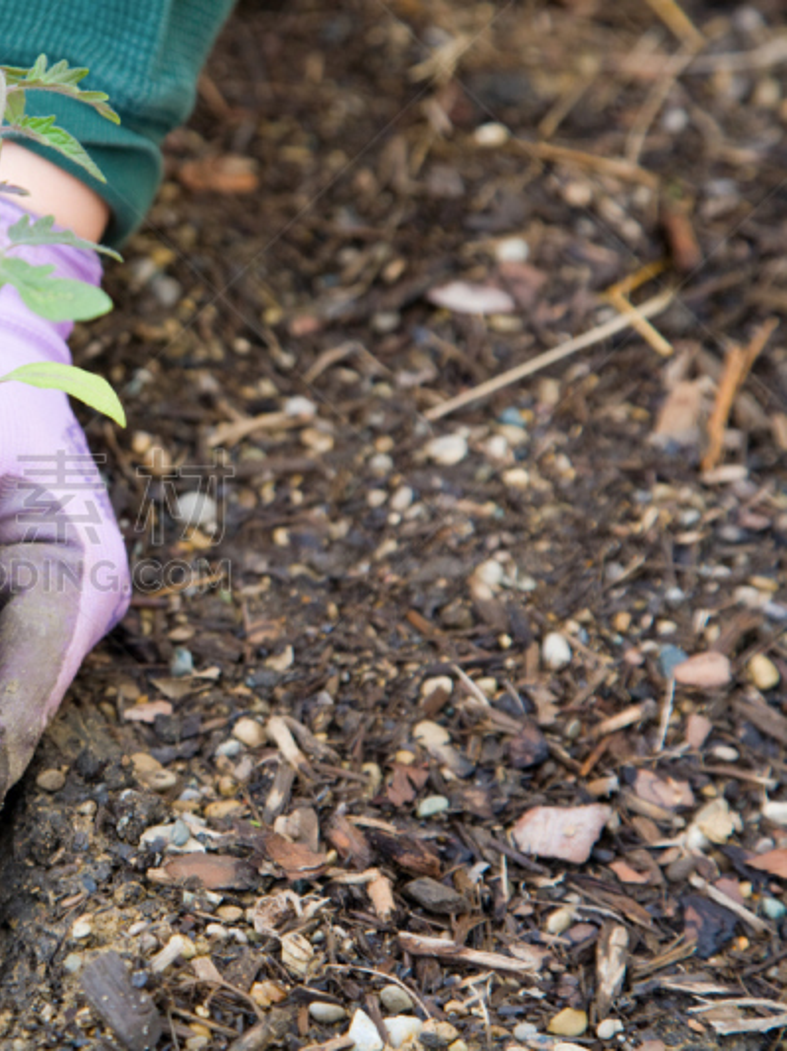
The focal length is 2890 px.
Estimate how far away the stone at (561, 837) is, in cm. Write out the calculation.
Edges: (510, 831), (603, 827)
Actual size ≈ 2.6 cm
Size in the image = √((603 - 510)² + (831 - 827)²) = 93 px
Depth = focal length × actual size / size in the image = 2890 × 2.6 / 93 = 80.8 cm
